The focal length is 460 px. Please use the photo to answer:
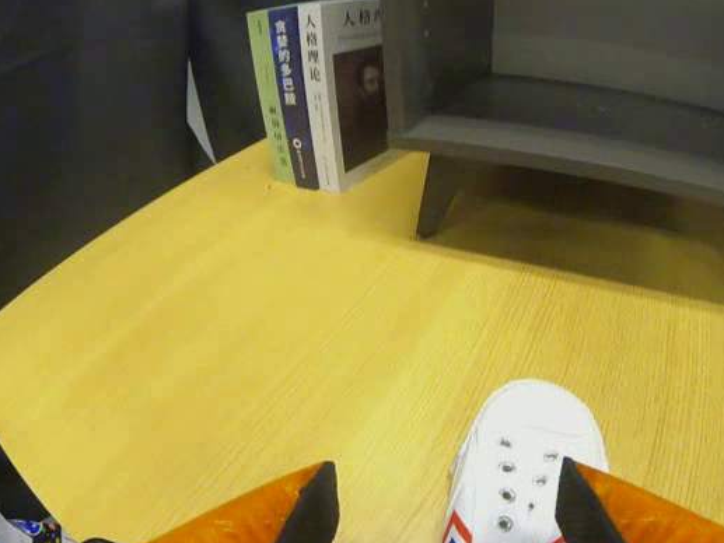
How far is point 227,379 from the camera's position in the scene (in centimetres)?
31.9

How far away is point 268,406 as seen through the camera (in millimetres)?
296

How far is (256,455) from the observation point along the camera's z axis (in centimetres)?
26.5

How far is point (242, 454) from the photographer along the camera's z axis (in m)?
0.266

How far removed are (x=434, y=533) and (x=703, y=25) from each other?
23.75 inches

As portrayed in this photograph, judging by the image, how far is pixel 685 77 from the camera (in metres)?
0.384

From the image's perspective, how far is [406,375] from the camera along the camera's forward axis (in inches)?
12.03

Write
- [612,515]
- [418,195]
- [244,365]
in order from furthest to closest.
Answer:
[418,195] > [244,365] > [612,515]

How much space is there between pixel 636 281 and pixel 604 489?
0.949ft

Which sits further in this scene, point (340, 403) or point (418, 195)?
point (418, 195)

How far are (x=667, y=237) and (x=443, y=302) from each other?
0.804 feet

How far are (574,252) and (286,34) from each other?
0.381 meters

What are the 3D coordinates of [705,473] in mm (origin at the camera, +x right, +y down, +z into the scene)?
(200, 142, 193)

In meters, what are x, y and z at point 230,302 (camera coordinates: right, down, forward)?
(-0.116, 0.030, 0.390)

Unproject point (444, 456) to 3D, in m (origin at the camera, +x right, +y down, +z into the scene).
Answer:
(0.045, 0.126, 0.249)

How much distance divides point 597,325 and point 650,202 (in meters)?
0.229

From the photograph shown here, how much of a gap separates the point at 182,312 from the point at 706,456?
42.2 centimetres

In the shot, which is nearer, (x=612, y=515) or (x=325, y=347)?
(x=612, y=515)

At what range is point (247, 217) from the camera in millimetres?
507

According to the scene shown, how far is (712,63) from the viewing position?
356 millimetres

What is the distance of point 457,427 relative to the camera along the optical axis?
0.264 m

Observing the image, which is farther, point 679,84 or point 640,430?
point 679,84

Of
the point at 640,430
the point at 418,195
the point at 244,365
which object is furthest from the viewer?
the point at 418,195
